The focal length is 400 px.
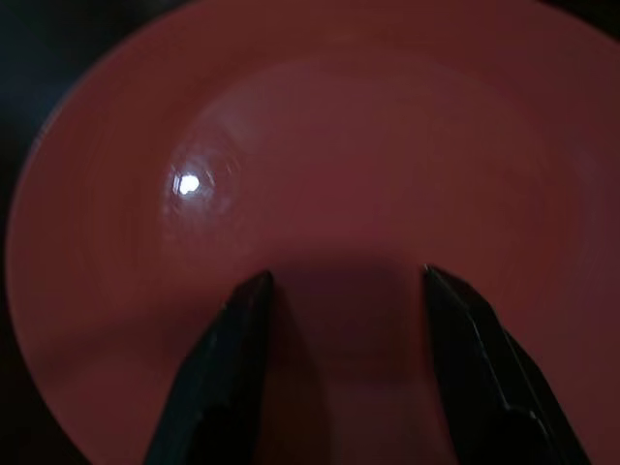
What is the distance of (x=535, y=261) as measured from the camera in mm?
109

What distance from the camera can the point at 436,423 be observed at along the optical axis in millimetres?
91

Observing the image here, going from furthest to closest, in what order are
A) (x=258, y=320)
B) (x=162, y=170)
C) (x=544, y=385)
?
(x=162, y=170)
(x=258, y=320)
(x=544, y=385)

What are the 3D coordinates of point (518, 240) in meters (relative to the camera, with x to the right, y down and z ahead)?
(0.059, 0.003, 0.110)

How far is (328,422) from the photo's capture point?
93 mm

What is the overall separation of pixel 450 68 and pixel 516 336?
8.7cm

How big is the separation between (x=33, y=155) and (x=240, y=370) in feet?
0.310

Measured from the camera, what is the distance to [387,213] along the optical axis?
114 millimetres

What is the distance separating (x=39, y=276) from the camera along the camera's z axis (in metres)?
0.104

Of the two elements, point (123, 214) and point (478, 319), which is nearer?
point (478, 319)

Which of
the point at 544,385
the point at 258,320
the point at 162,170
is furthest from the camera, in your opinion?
the point at 162,170

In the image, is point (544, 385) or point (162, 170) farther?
point (162, 170)

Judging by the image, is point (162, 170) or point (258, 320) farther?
point (162, 170)

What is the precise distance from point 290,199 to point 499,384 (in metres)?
0.074

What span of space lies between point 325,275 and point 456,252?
0.037 meters

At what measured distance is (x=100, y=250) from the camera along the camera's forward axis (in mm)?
112

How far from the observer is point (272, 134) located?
12.7 centimetres

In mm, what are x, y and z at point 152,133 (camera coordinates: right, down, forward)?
(-52, -32, 128)

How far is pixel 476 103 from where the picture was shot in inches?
5.00

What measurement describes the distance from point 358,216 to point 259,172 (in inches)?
1.35

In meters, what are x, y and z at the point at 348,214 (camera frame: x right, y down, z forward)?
(0.011, -0.004, 0.115)

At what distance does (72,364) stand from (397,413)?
3.17 inches

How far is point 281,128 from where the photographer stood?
128 millimetres
